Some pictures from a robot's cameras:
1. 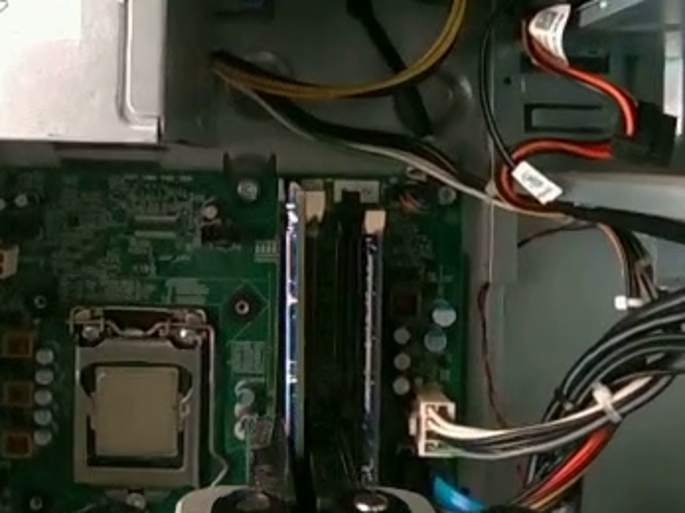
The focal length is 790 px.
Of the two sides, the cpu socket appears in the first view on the left.
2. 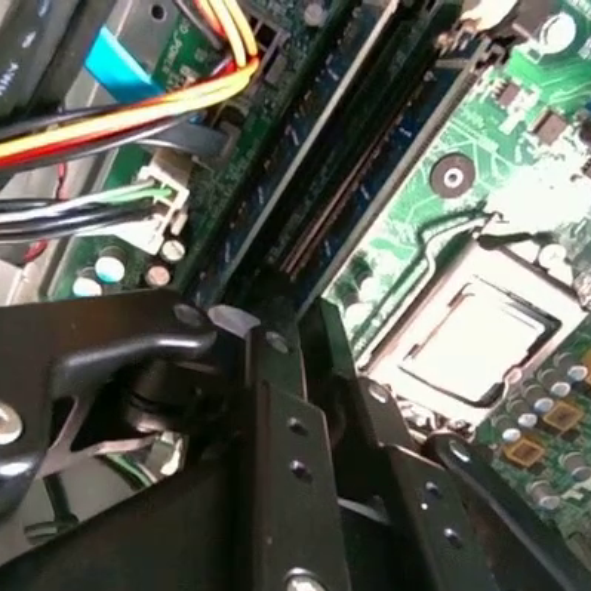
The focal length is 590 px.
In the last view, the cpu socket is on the right.
